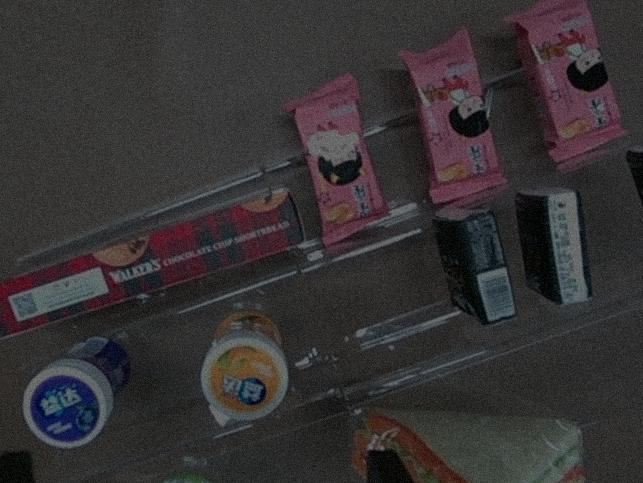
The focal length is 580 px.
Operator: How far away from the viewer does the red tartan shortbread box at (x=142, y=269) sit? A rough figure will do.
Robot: Roughly 415 mm
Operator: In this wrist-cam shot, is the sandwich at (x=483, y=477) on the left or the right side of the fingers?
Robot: Right
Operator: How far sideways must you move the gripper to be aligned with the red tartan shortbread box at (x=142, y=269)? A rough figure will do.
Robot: Left: 62 mm
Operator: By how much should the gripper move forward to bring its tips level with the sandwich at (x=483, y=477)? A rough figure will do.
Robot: Roughly 134 mm
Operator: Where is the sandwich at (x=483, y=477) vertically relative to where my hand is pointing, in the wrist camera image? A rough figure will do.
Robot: Down: 78 mm
